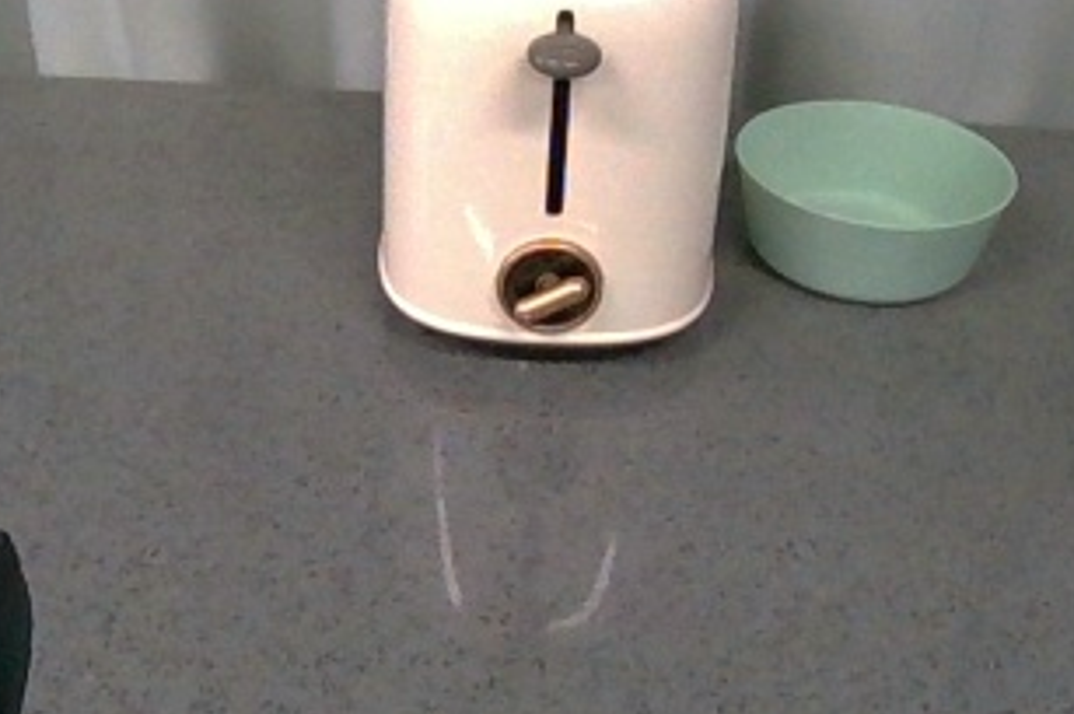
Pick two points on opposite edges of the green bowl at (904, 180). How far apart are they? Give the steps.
True size ≈ 11.2 cm
Edge pixels: (746, 203), (1009, 203)
Size in the image = 1009 - 746 = 263 px
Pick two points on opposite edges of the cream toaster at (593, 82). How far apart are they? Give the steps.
True size ≈ 12.4 cm
Edge pixels: (387, 72), (730, 90)
Size in the image = sqrt((730 - 387)^2 + (90 - 72)^2) = 343 px
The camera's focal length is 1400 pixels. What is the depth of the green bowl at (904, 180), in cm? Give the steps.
Distance = focal length * true size / size in the image = 1400 * 11.2 / 263 = 59.6 cm
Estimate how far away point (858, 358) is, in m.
0.563
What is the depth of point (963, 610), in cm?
44.1
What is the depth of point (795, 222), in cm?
57.9
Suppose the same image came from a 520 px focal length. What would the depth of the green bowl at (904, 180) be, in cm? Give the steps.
Distance = focal length * true size / size in the image = 520 * 11.2 / 263 = 22.1 cm
